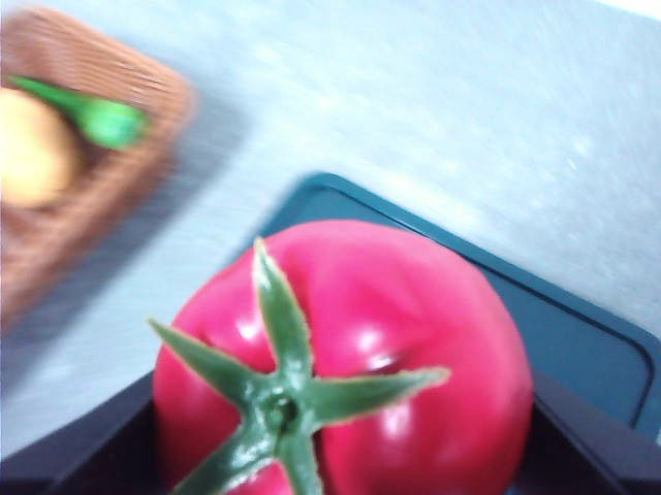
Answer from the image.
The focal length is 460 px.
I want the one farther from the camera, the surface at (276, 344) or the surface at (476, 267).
The more distant is the surface at (476, 267).
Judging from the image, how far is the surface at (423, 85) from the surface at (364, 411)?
I'd say 0.357m.
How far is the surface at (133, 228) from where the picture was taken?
It's 0.336m away.
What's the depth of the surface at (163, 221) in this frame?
0.338m.
